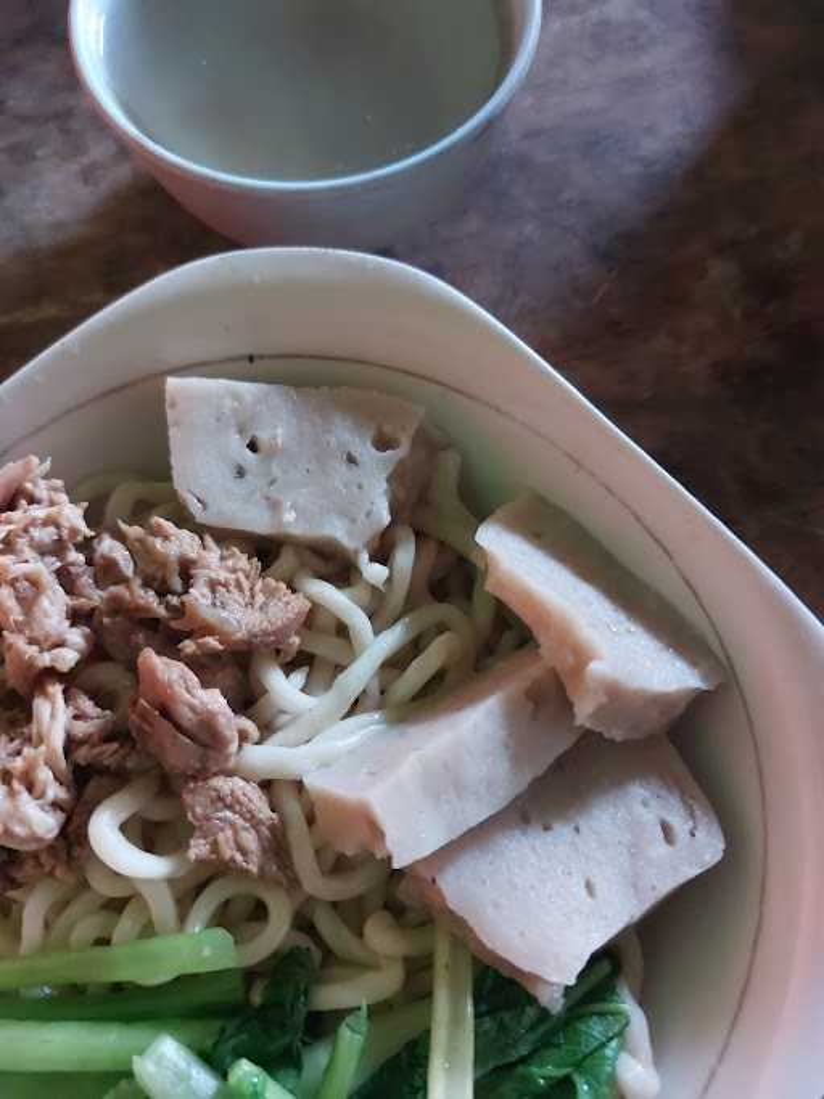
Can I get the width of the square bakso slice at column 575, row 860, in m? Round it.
about 0.03 m
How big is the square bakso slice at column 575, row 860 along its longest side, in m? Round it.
about 0.04 m
